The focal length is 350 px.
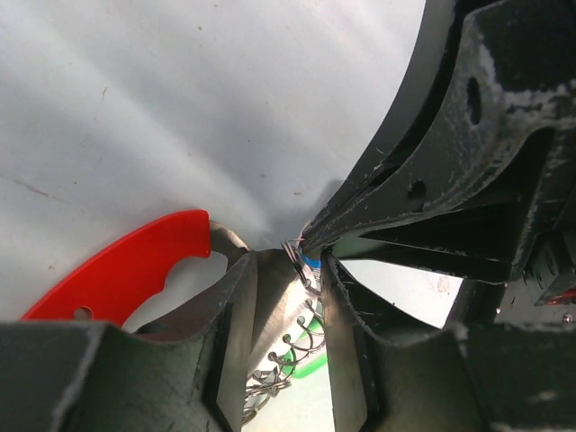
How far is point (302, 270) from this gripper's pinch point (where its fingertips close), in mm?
20

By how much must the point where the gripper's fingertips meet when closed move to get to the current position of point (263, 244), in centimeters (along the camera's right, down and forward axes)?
(-1.2, -0.5, 2.0)

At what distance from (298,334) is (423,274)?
0.320 ft

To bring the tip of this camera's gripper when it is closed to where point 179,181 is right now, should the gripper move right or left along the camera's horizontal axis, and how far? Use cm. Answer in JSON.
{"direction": "left", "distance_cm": 4.6}

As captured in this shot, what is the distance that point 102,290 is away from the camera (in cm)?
13.1

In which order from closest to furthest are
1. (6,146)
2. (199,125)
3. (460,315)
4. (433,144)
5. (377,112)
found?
(433,144)
(6,146)
(199,125)
(377,112)
(460,315)

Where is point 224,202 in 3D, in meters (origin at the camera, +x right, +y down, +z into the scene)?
(-0.030, -0.007, 0.161)

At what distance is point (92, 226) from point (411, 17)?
0.730 feet

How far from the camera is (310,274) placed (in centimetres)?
16.8

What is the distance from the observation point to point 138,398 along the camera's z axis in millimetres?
44

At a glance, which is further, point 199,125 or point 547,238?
point 199,125

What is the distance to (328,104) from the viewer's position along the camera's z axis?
7.52 inches

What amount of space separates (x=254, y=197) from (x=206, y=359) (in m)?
0.110

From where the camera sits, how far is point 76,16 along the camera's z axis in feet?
0.445

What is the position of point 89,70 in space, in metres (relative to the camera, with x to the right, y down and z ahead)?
(-0.079, -0.058, 0.137)

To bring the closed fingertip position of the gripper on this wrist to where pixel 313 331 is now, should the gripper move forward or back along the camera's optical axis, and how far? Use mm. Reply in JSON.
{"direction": "forward", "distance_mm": 28}

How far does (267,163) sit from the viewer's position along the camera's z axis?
0.565ft

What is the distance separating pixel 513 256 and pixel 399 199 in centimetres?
3.8

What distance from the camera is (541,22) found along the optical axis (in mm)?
48

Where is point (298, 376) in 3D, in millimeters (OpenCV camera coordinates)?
(4, 79, 175)

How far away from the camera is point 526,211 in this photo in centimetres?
7.3

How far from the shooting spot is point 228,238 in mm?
158

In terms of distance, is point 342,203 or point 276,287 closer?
point 342,203

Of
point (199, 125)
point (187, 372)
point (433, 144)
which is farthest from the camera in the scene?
point (199, 125)

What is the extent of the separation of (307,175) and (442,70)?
11.2 cm

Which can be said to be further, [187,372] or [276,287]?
[276,287]

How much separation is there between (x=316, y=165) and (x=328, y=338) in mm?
97
